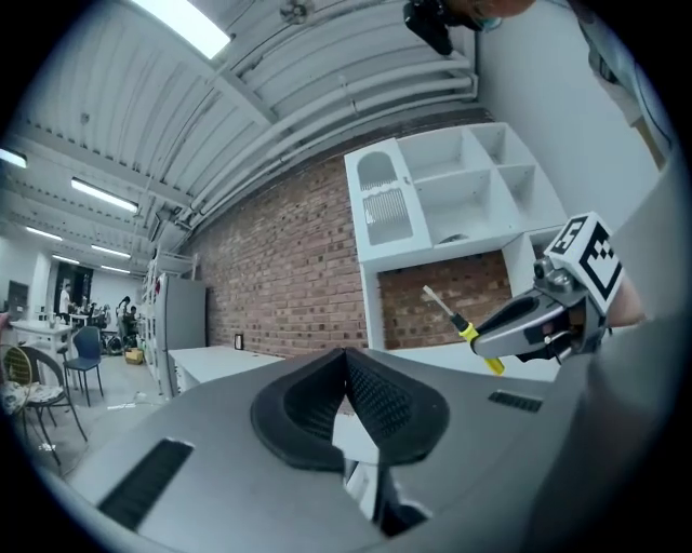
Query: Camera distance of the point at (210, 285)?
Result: About 1.792 metres
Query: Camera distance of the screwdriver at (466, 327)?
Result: About 0.146 metres
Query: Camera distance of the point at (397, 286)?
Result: About 0.921 metres
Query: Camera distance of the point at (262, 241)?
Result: About 1.471 metres
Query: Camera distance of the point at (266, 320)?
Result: About 1.280 metres
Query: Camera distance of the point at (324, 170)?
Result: About 1.319 metres
